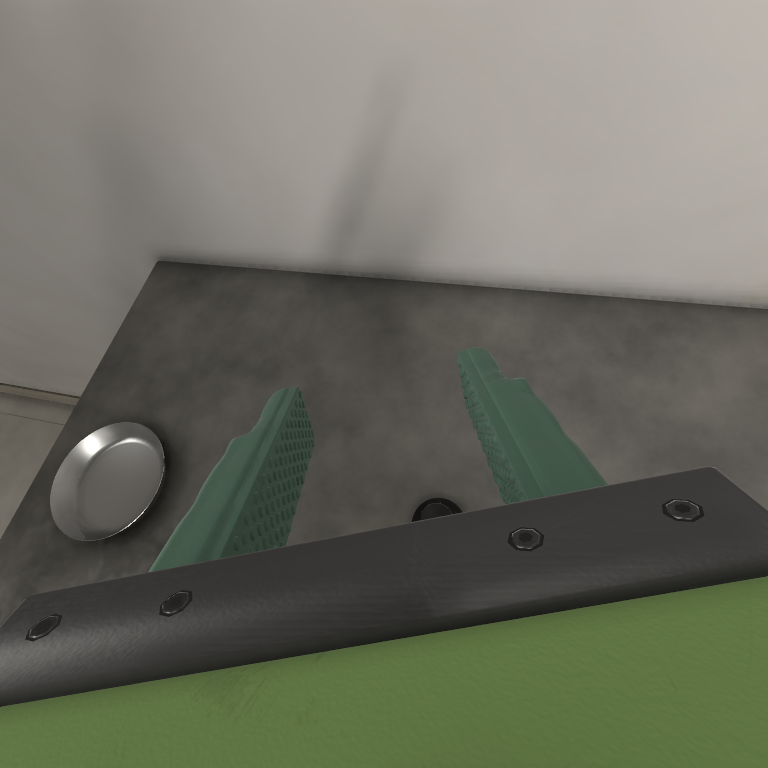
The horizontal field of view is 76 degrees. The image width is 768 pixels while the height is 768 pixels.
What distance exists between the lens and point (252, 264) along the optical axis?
687 millimetres

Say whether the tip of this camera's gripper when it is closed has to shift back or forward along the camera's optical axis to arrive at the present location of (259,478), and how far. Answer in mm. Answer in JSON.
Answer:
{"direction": "back", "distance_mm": 60}

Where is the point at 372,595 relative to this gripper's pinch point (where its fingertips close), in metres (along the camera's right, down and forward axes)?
(-0.001, 0.022, -0.123)

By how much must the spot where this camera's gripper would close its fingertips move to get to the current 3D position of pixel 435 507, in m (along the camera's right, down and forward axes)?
(0.048, 0.111, 0.272)

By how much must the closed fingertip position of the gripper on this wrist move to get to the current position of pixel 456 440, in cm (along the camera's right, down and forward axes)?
(7.7, 5.5, 33.1)

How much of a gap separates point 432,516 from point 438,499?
0.109 ft

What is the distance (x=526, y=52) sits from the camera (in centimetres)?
36.2

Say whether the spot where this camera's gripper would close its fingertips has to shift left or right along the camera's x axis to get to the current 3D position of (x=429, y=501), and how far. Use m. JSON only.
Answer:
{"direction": "right", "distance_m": 0.045}

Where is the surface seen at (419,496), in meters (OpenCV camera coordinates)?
(0.036, 0.115, 0.496)

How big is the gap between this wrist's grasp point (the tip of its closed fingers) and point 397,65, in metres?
0.335

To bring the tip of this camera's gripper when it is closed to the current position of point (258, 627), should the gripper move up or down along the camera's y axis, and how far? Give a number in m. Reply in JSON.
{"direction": "down", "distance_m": 0.026}

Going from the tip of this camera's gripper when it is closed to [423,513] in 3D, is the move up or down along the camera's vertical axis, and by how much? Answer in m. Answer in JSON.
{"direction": "down", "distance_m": 0.117}

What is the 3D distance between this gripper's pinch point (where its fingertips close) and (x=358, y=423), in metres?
0.364

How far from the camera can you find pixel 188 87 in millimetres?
458

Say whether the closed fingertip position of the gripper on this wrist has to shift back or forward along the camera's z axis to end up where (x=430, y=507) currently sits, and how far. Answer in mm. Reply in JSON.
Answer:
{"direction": "forward", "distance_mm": 273}

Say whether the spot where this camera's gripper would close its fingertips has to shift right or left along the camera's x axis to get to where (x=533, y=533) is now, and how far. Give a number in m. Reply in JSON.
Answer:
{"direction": "right", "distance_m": 0.020}

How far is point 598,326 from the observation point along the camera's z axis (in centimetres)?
55.1

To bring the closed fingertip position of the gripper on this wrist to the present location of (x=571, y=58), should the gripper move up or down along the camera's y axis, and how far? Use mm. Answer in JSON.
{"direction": "up", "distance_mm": 245}

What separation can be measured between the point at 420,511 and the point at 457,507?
0.037 meters

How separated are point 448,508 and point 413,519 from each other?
43 millimetres
